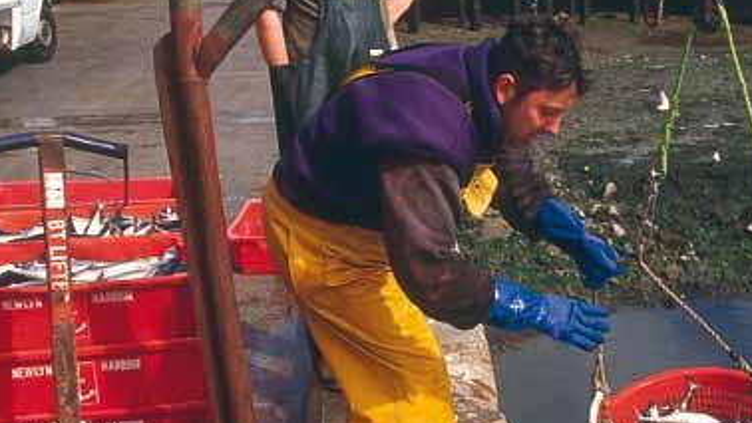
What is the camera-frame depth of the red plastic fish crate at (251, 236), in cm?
440.6
